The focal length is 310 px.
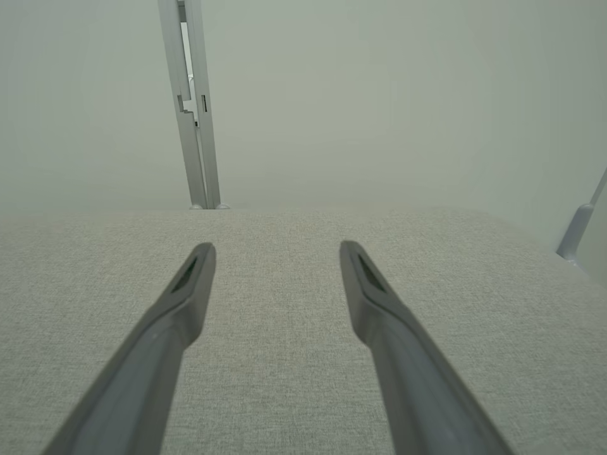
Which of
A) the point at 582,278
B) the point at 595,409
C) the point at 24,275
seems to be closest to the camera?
the point at 595,409

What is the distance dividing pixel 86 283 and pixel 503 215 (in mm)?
933

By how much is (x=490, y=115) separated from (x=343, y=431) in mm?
760

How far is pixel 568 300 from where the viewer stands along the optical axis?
1.095ft

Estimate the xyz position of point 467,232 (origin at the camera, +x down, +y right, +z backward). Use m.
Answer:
(0.006, 0.216, -0.440)

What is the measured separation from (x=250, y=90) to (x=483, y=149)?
0.552m

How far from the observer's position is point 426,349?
0.235 ft

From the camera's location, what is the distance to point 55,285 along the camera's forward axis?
28.6 centimetres

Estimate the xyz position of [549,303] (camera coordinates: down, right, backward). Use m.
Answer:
(0.074, 0.238, -0.326)

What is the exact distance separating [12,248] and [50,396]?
257 millimetres

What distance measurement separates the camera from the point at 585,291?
35.0 cm

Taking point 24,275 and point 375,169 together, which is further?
point 375,169

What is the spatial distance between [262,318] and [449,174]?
68.3cm

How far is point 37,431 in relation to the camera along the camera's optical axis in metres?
0.176

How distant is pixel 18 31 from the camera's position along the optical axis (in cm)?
54.4

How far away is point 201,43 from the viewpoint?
23.80 inches

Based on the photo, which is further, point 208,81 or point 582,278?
point 208,81

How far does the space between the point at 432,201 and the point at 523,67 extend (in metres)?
0.333

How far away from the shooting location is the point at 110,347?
0.230 m

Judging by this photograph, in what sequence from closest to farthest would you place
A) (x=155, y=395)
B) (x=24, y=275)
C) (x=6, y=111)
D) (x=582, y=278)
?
(x=155, y=395)
(x=24, y=275)
(x=582, y=278)
(x=6, y=111)

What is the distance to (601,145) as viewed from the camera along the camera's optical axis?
0.789m

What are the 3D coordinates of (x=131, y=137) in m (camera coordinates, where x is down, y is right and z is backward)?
(-0.210, -0.397, -0.676)
